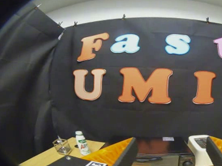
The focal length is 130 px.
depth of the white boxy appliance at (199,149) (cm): 40.8
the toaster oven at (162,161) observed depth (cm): 37.6
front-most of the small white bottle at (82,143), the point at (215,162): point at (215,162)
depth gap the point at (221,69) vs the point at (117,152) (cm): 56.8
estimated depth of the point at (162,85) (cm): 81.6
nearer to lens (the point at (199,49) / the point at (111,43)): point at (199,49)
